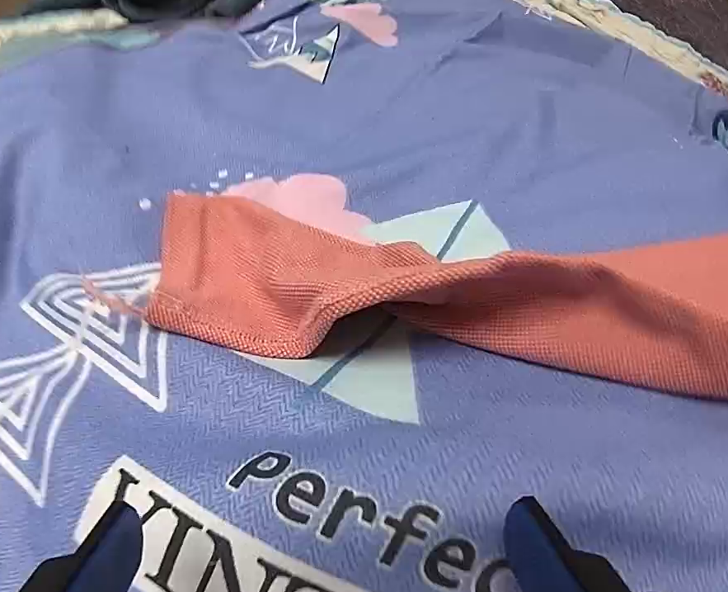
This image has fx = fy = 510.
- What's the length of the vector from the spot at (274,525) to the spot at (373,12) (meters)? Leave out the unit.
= 0.510
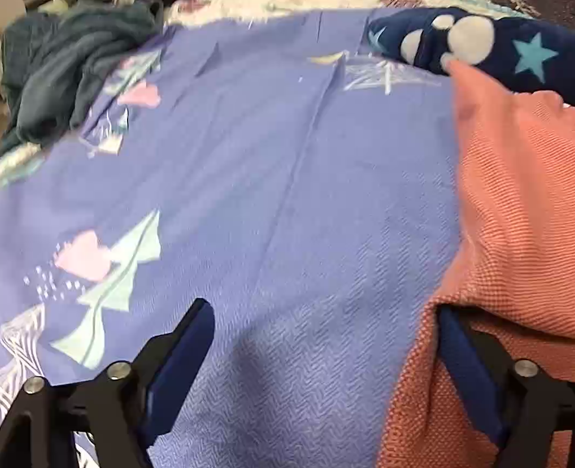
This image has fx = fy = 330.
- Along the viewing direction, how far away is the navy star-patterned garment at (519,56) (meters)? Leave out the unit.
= 0.252
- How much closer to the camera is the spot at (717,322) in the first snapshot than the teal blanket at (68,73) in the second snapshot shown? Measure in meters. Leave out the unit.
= 0.336
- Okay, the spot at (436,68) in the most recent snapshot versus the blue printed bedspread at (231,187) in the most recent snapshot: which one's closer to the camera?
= blue printed bedspread at (231,187) in the most recent snapshot
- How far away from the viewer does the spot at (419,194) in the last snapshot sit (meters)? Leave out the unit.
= 0.160
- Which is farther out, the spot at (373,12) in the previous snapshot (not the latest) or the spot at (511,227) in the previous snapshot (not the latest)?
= spot at (373,12) in the previous snapshot (not the latest)
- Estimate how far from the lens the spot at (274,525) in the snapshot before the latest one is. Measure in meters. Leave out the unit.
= 0.130
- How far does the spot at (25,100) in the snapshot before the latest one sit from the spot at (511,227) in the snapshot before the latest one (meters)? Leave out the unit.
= 0.314
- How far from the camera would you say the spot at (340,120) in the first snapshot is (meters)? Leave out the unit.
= 0.346
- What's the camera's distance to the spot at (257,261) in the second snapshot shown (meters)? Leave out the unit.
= 0.165
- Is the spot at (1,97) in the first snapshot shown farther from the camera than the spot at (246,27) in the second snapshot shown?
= No
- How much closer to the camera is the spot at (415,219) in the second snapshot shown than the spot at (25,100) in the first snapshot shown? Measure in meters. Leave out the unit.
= 0.117
